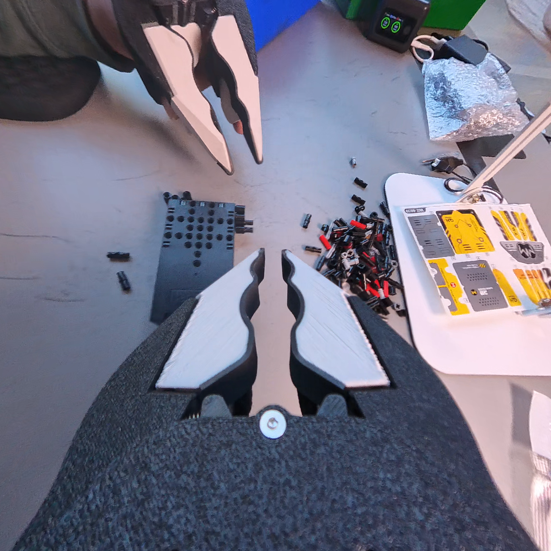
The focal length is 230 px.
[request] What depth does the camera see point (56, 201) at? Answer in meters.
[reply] I'd say 0.205 m.
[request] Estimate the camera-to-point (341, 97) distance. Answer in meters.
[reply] It's about 0.325 m away.
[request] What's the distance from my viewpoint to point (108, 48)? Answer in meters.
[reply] The depth is 0.215 m.
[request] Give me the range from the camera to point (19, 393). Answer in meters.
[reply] Roughly 0.154 m from the viewpoint.
